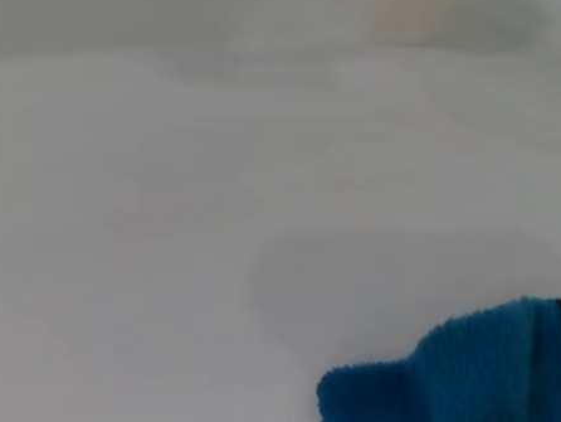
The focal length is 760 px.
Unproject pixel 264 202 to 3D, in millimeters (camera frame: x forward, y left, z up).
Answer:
(258, 5, 3)

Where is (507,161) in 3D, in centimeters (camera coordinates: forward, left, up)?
(27.9, -8.3, 1.8)

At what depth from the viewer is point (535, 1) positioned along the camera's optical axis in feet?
1.121

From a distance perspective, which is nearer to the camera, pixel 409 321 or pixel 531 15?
pixel 409 321

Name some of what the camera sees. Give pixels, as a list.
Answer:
- blue rag [496, 406]

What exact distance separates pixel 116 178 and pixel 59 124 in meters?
0.033

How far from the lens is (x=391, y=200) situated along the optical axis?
263 mm

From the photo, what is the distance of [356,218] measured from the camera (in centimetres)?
25.7

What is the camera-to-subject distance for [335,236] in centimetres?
25.2

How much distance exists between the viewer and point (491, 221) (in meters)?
0.261

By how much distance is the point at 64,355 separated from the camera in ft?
0.733

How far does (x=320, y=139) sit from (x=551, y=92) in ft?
0.327

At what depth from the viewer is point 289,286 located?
0.239 m

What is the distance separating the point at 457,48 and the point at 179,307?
0.546ft

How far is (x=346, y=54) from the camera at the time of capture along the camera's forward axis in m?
0.309

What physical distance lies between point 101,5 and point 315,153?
114 mm

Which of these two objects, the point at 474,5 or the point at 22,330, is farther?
the point at 474,5

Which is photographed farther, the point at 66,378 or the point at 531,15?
the point at 531,15
